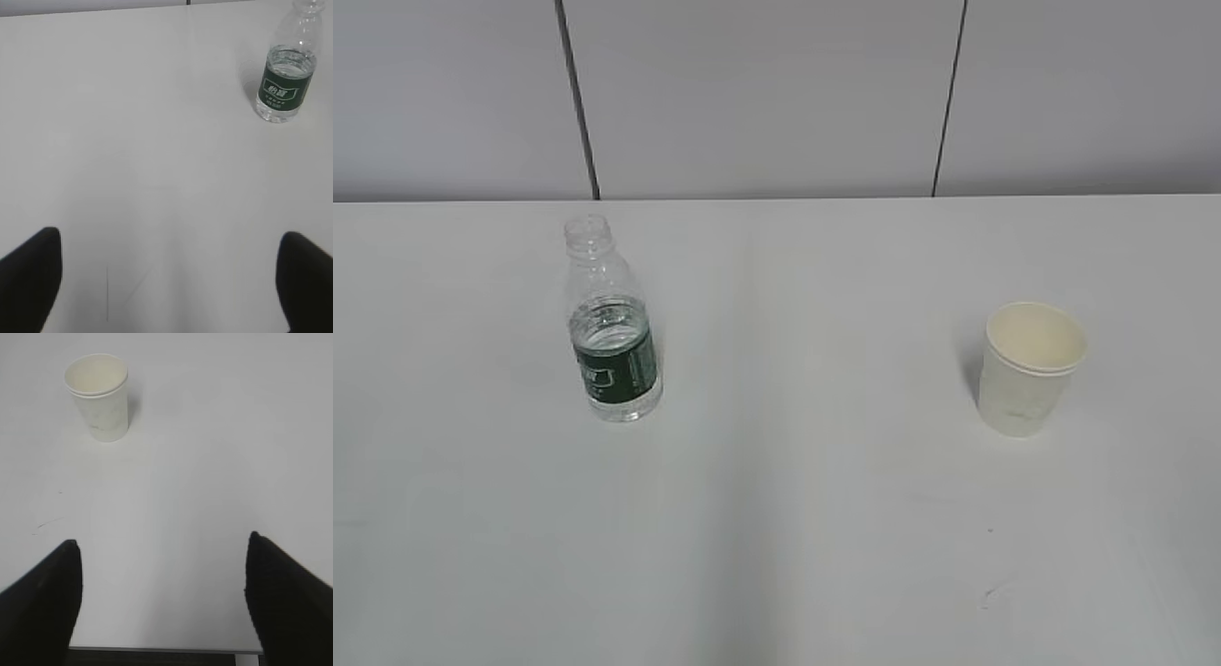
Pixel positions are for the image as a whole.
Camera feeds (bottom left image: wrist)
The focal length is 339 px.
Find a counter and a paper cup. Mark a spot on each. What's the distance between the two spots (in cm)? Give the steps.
Counter: at (221, 472), depth ≈ 40.2 cm
Paper cup: at (98, 396), depth ≈ 37.3 cm
Gap across the image ≈ 16.1 cm
Depth gap = 40.2 − 37.3 = 2.9 cm
Total distance = √(gap across the image² + depth gap²) = √(16.1² + 2.9²) = 16.4 cm
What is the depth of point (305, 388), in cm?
47.9
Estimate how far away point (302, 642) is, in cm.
7.8
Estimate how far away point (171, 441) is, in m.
0.431
